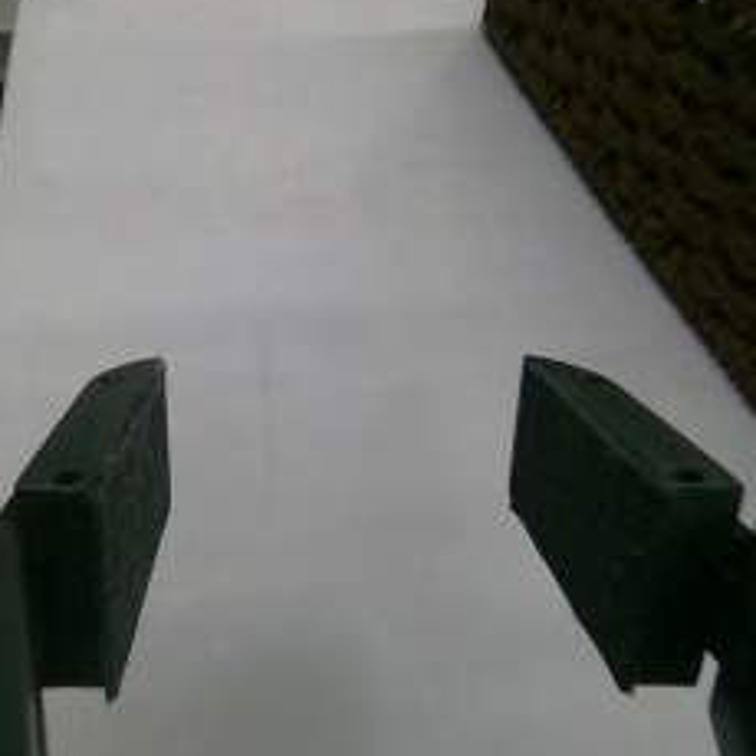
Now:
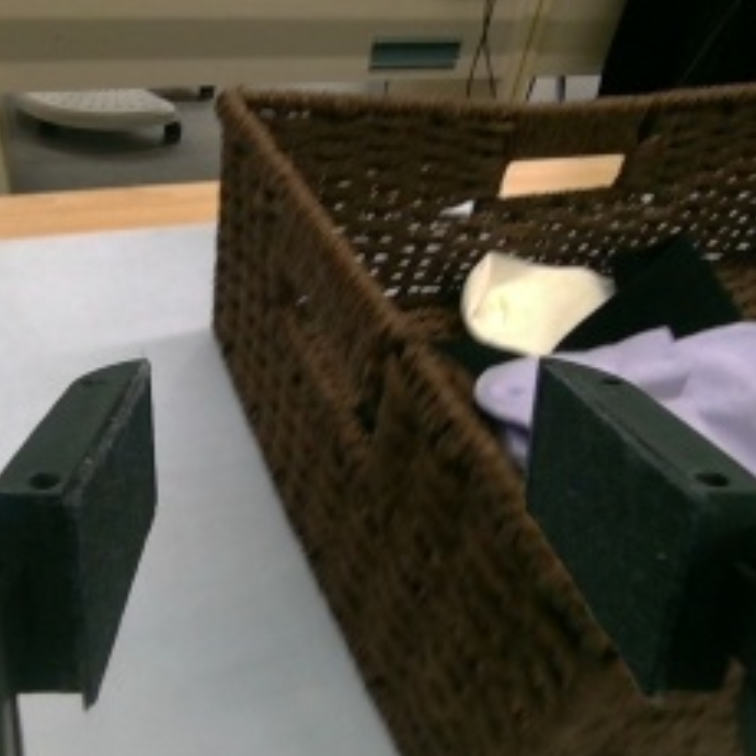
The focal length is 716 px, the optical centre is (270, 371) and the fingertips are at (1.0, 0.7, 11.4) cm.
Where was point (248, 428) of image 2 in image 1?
[540, 123]
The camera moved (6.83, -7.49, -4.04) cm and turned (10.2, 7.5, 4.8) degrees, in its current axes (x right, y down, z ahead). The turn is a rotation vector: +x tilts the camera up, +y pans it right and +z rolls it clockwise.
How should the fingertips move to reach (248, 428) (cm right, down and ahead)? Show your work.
Match in image 1: (540, 123)
Lens distortion: small
With the camera's turn undone = (540, 123) rotated by (-10.2, -7.5, -4.8) degrees = (413, 249)
Disparity in y = 249 - 428 = -179 px
Pixels from centre = 249 - 371 = -122 px
Depth = (focal length * move down - pixels from centre * move ahead) / disparity = (716 * (-7.49) - (-122) * (-4.04)) / (-179) = (-5362.84 - 492.88) / (-179) = -5855.72 / (-179) = 32.7 cm
Right of the camera = (x - centre x) * depth / focal length = (248 - 270) * 32.7 / 716 = -1.0 cm
Down from the camera = (y - centre y) * depth / focal length = (428 - 371) * 32.7 / 716 = 2.6 cm
From the fingertips = (right, down, depth) - fingertips = (-1.0, 2.6, 32.7) - (1.0, 0.7, 11.4) = (-2.0, 1.9, 21.3) cm
If I closed now, would that point be between the fingertips? no
